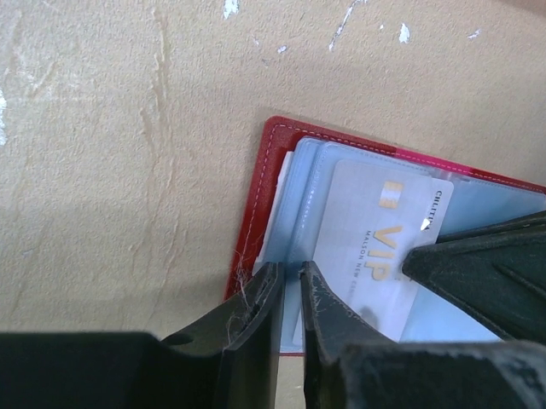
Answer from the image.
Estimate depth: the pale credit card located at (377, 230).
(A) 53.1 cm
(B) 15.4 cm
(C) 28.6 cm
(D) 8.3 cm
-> (B)
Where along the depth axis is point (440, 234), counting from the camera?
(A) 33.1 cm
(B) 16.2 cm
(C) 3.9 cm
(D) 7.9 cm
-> (B)
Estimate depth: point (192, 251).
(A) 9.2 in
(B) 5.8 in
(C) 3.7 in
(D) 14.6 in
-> (B)
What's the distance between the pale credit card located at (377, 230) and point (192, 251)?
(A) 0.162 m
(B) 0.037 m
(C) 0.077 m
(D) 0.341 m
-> (C)
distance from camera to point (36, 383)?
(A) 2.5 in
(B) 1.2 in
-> (B)
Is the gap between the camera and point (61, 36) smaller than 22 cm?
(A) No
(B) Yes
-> (B)
